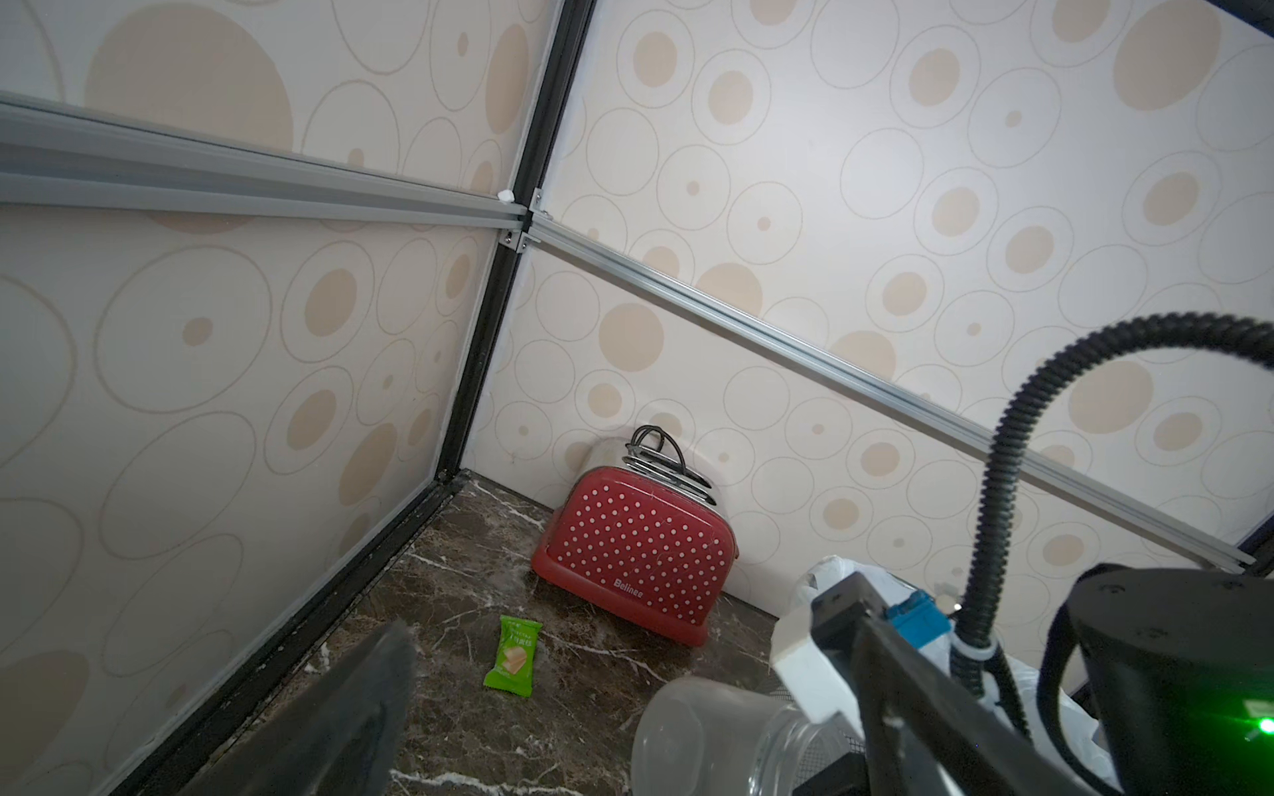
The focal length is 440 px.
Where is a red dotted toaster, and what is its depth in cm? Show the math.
Pixel: (639, 548)
Edges: (572, 489), (730, 566)
Span in the image = √((730 - 572)² + (566 - 489)²) = 176 px
True span ≈ 24.1 cm
Distance from the camera = focal length · true span / span in the image = 440 · 24.1 / 176 = 60.2 cm
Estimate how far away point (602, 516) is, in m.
0.612
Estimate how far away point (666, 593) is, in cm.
62.6
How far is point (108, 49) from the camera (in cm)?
18.8
